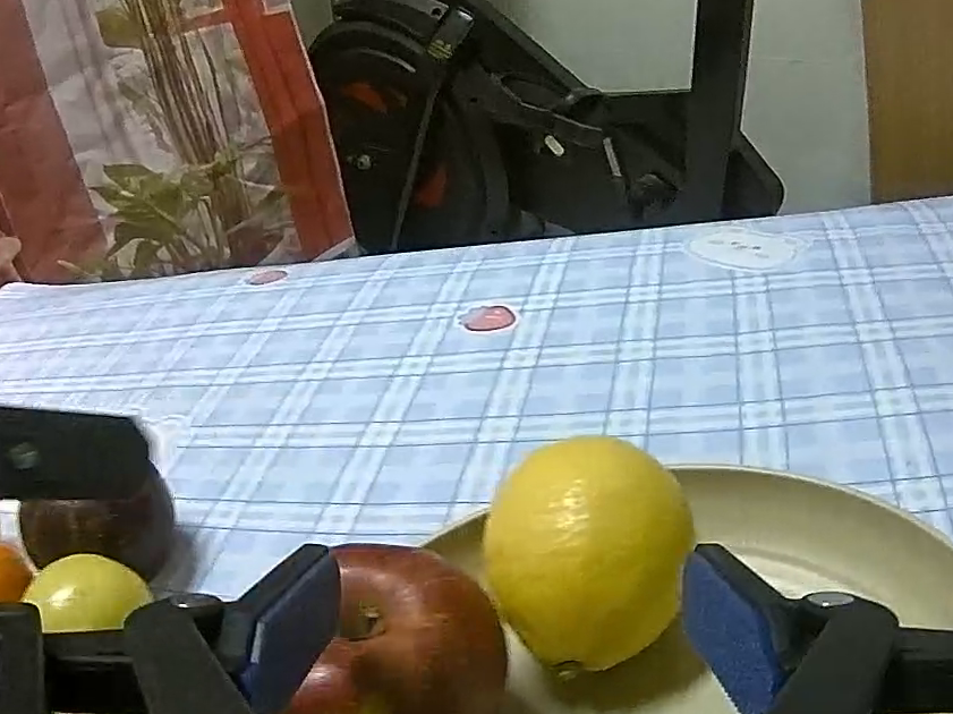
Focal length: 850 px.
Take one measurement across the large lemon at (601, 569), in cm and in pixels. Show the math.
Real size ≈ 5.7 cm
Opposite edges: (528, 456), (651, 645)
Size in pixels = √((651 - 528)² + (645 - 456)²) = 225 px
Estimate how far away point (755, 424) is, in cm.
29.7
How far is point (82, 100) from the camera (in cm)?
93.7
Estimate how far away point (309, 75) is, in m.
1.181
